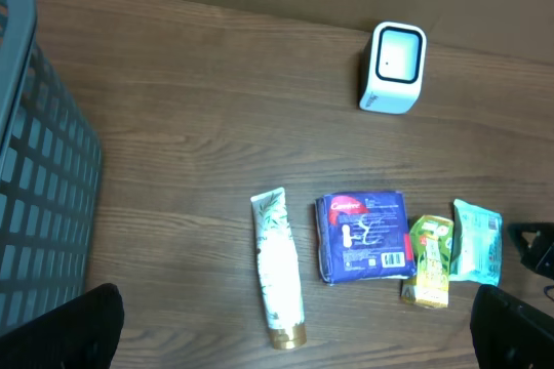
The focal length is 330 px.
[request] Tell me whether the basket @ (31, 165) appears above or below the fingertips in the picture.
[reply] above
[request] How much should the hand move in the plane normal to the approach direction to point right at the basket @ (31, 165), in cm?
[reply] 22.4 left / 3.7 down
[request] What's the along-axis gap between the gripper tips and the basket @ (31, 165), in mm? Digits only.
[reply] 190
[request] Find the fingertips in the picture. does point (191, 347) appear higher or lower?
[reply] lower
